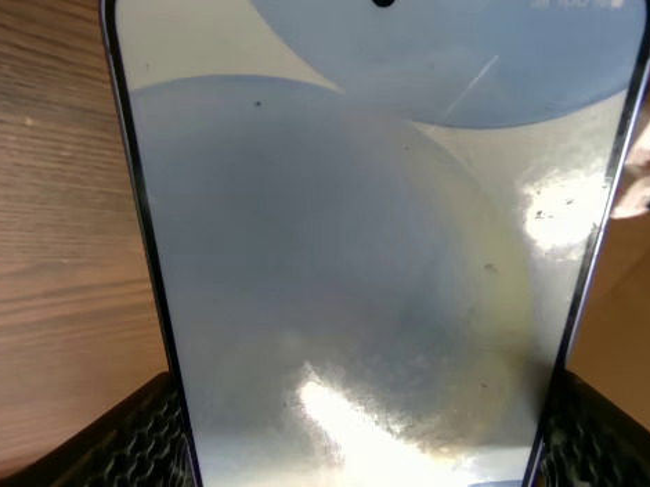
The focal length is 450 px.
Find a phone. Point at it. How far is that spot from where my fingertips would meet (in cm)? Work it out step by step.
Where the fingertips would meet: pixel (342, 398), depth ≈ 9.5 cm
Phone: pixel (378, 132), depth ≈ 7.1 cm
Forward = object depth - fingertip depth = 7.1 - 9.5 = -2.4 cm
Right of the fingertips ≈ 0.6 cm
Down from the fingertips ≈ -5.1 cm
Distance = sqrt(forward^2 + right^2 + down^2) = sqrt((-2.4)^2 + 0.6^2 + (-5.1)^2) = 5.7 cm
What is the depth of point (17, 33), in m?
0.169
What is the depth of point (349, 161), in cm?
7.3
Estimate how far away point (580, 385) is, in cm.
8.4
